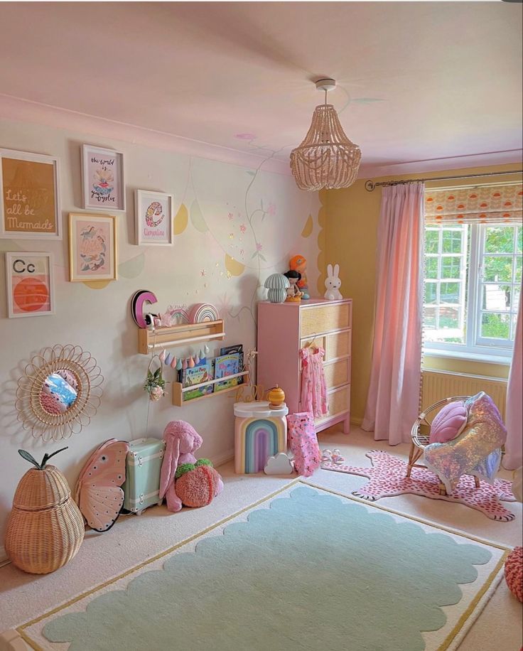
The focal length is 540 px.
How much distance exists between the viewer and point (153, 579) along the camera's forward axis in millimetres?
2475

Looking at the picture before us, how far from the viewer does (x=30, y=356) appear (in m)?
2.72

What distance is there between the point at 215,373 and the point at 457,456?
1634 mm

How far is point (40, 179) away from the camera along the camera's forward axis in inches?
105

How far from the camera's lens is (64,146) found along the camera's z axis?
278 centimetres

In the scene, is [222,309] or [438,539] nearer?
[438,539]

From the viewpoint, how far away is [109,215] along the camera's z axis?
3.04 m

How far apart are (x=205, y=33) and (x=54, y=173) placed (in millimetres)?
1368

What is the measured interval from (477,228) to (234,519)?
2.05 m

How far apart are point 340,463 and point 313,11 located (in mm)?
3048

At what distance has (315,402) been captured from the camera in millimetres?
4004

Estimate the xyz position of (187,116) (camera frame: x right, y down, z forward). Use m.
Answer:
(-0.38, -1.07, 2.75)

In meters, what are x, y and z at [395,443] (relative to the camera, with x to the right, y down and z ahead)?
(1.06, 0.93, 4.27)

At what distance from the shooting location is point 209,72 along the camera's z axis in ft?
6.77

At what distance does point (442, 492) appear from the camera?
3.35m

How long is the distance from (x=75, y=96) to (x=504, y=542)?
305 centimetres

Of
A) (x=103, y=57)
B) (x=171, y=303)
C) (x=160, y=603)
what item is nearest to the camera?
(x=103, y=57)

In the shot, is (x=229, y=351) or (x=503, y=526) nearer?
(x=503, y=526)

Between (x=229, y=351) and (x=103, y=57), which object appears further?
(x=229, y=351)

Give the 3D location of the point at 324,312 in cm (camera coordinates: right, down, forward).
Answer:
(48, -10, 412)

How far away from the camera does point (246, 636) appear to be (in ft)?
7.00

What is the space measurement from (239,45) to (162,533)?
238 centimetres

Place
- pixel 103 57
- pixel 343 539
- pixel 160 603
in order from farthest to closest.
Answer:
pixel 343 539
pixel 160 603
pixel 103 57
